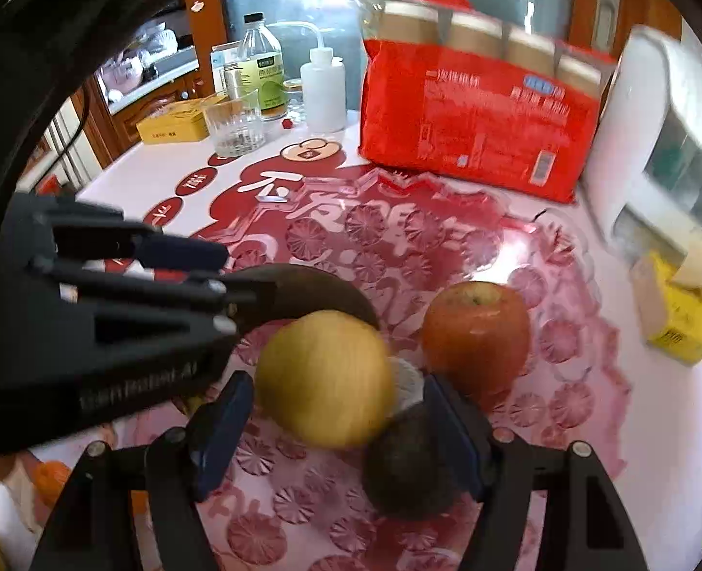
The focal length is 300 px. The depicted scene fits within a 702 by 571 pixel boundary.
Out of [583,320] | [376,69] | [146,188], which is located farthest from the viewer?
[146,188]

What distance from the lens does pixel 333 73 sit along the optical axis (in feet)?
1.069

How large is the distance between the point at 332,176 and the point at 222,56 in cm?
39.6

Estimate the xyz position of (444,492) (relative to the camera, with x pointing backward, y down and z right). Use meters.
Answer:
(-0.102, 0.090, 0.043)

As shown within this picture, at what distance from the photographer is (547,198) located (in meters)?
0.303

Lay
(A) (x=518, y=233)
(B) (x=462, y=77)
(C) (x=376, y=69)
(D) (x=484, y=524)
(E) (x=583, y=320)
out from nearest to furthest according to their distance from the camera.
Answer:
(D) (x=484, y=524), (E) (x=583, y=320), (A) (x=518, y=233), (B) (x=462, y=77), (C) (x=376, y=69)

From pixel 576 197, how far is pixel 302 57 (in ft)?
1.530

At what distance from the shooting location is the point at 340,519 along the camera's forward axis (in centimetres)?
11.7

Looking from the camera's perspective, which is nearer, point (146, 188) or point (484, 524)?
point (484, 524)

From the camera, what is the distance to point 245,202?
29.6 cm

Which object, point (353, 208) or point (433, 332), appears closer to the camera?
point (433, 332)

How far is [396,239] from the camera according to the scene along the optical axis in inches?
8.33

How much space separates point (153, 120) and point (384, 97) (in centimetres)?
44.6

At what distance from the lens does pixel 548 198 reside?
0.303 meters

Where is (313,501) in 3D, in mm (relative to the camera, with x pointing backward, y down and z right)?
(-124, 113, -19)

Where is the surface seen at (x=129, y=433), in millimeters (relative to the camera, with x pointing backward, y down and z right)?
(-152, 108, -162)

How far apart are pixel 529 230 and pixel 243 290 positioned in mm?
183

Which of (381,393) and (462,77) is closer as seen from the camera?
(381,393)

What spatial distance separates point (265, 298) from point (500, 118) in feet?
0.947

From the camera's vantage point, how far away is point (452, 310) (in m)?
0.152

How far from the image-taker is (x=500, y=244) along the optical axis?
0.188 meters

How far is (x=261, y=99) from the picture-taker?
1.287 ft

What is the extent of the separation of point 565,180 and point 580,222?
0.194ft
